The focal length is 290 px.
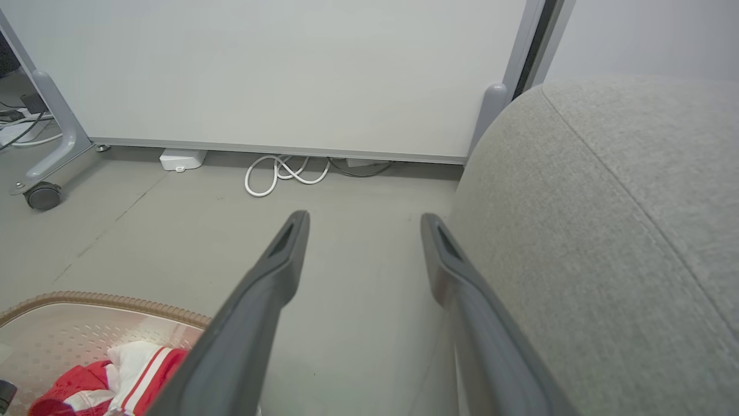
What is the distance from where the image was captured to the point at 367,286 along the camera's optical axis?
1.584 ft

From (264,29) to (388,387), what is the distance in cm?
60.5

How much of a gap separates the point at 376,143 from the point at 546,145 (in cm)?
44.8

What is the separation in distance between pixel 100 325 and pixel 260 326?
1.246ft

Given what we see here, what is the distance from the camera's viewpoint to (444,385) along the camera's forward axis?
37.5 centimetres

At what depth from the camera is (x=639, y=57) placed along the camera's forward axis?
0.466 metres

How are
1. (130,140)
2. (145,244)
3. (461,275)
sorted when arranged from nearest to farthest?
(461,275) → (145,244) → (130,140)

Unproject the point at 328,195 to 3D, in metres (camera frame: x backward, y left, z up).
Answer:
(-0.653, 0.088, 0.025)

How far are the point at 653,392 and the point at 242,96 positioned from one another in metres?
0.673

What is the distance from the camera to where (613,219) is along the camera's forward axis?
5.46 inches

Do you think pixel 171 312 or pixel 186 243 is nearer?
pixel 171 312

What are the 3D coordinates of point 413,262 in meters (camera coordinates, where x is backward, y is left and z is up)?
(-0.521, -0.087, -0.102)

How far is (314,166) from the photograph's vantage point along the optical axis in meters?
0.734

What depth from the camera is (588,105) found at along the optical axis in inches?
8.23

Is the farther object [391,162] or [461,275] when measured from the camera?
[391,162]

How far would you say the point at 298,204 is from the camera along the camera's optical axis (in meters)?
0.627

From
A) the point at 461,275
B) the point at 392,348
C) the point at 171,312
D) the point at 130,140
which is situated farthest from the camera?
the point at 130,140

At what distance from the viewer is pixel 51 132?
2.840 ft

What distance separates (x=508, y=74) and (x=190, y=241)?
67.8 centimetres

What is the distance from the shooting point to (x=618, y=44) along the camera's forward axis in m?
0.458

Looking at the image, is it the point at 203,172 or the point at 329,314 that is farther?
the point at 203,172

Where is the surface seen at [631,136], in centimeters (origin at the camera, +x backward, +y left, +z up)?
(-16.7, -16.3, 4.3)

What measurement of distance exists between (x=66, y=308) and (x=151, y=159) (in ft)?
1.904
